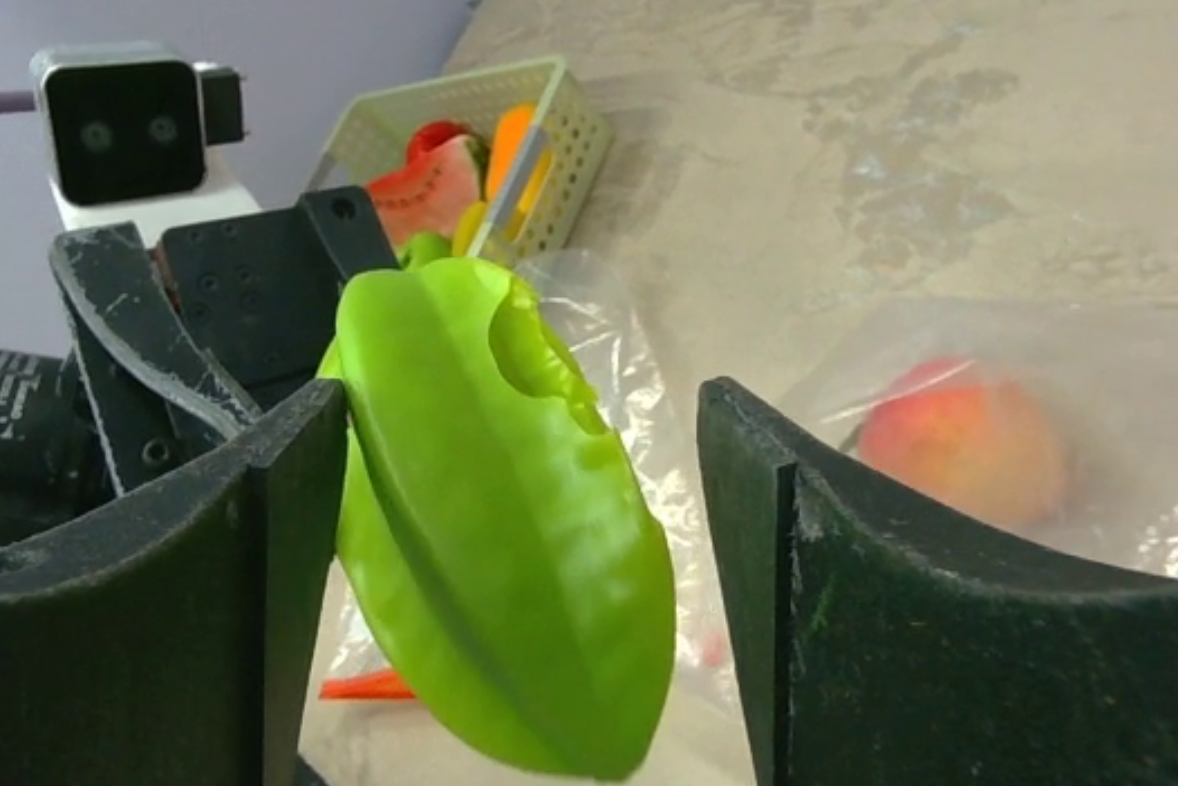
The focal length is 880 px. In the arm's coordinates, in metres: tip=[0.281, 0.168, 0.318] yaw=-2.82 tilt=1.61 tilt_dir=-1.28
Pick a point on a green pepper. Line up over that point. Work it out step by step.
Green pepper: pixel (502, 547)
Spot straight below the gripper: (526, 398)
Error right in the image ~ -0.002 m
Error up in the image ~ -0.029 m
Image right, in the arm's axes = (cos(yaw), sin(yaw)) = (cos(-2.82), sin(-2.82)) = (-0.949, -0.316)
Image up, in the arm's axes = (-sin(yaw), cos(yaw)) = (0.316, -0.949)
Move = error right * image right + error up * image up = -0.002 * (-0.949, -0.316) + (-0.029) * (0.316, -0.949) = (-0.007, 0.028) m
Goal = tip + move = (0.281, 0.168) + (-0.007, 0.028) = (0.274, 0.196) m
Length of the move = sqrt((-0.007)**2 + 0.028**2) = 0.029 m
Lined up to begin with (within 0.02 m)? 0.029 >= 0.02, so no
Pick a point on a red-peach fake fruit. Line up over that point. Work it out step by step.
Red-peach fake fruit: pixel (955, 431)
Spot straight below the gripper: (526, 398)
Error right in the image ~ 0.025 m
Error up in the image ~ 0.100 m, after correcting for the viewing angle (in raw pixels, the point is below the landing spot)
Image right, in the arm's axes = (cos(yaw), sin(yaw)) = (cos(-2.82), sin(-2.82)) = (-0.949, -0.316)
Image up, in the arm's axes = (-sin(yaw), cos(yaw)) = (0.316, -0.949)
Move = error right * image right + error up * image up = 0.025 * (-0.949, -0.316) + 0.100 * (0.316, -0.949) = (0.008, -0.103) m
Goal = tip + move = (0.281, 0.168) + (0.008, -0.103) = (0.289, 0.065) m
Length of the move = sqrt(0.008**2 + (-0.103)**2) = 0.103 m
Lined up to begin with (within 0.02 m)? 0.103 >= 0.02, so no
